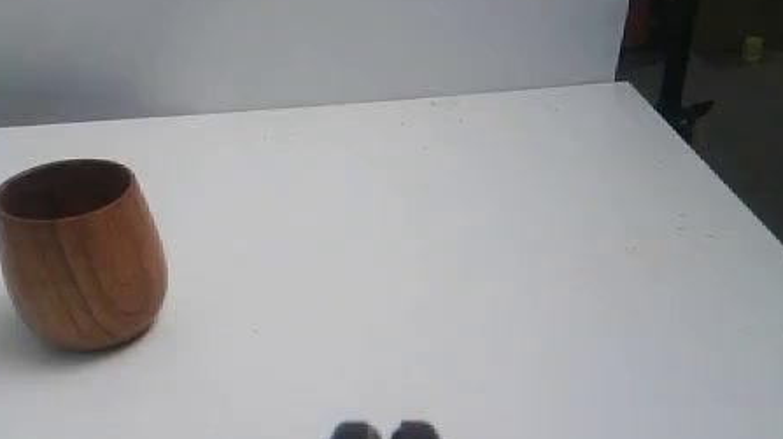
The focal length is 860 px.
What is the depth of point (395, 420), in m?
0.387
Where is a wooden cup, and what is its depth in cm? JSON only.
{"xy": [79, 252], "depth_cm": 39.1}
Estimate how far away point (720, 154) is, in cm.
235.0
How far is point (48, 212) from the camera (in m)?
0.438
